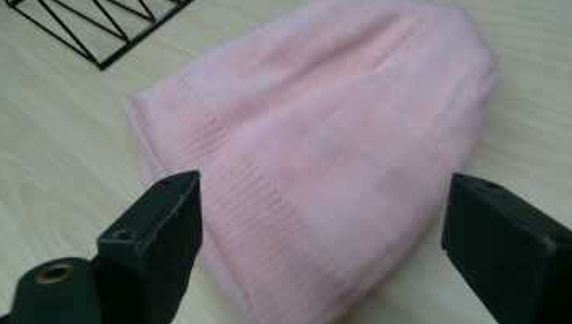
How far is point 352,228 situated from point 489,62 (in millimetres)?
118

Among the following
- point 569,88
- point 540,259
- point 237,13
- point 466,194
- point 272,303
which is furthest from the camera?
point 237,13

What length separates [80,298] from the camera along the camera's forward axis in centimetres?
5.5

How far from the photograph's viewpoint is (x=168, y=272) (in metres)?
0.073

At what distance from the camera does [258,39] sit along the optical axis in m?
0.228

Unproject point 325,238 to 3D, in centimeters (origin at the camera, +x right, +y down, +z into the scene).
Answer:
(1.7, 3.4, 15.7)

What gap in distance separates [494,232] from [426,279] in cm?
10.1

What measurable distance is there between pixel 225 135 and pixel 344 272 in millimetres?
103

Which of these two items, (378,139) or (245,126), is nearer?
(378,139)

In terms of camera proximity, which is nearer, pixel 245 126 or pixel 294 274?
pixel 294 274

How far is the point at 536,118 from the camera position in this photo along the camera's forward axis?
0.202 m

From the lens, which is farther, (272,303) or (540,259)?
(272,303)

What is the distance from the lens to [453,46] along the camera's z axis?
200 mm

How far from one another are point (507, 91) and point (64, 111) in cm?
31.8

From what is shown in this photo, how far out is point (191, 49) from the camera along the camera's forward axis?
29.1 centimetres

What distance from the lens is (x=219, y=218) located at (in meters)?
0.176

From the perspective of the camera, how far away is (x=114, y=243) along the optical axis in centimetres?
6.3

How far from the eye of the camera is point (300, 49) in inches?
8.77

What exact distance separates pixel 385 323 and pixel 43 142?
266 millimetres

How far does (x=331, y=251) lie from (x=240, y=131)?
9.1cm

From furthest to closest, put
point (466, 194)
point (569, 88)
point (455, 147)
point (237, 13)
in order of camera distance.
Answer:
1. point (237, 13)
2. point (569, 88)
3. point (455, 147)
4. point (466, 194)

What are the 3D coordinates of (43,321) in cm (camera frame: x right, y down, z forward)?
(-3.5, 2.3, 5.1)

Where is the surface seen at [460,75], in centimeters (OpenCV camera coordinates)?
(9.3, -4.6, 18.7)
